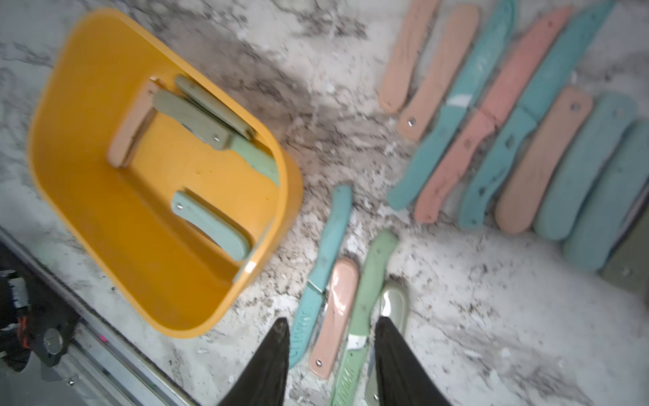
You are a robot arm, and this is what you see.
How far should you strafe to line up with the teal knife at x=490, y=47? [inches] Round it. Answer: Right 5 in.
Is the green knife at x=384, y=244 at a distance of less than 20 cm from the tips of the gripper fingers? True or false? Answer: True.
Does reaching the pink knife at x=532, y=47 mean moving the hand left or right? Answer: Right.
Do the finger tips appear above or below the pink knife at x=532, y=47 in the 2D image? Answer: Below.
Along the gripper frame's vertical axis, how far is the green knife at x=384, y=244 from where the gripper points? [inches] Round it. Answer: Down 1 in.
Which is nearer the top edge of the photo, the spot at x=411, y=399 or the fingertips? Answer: The fingertips.
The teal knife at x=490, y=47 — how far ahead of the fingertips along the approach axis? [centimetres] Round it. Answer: 13 cm.
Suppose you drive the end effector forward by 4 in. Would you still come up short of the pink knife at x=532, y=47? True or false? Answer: True.
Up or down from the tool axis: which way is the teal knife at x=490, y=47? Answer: Up.
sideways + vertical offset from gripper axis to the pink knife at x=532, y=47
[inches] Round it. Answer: Right 6 in; up 4 in.
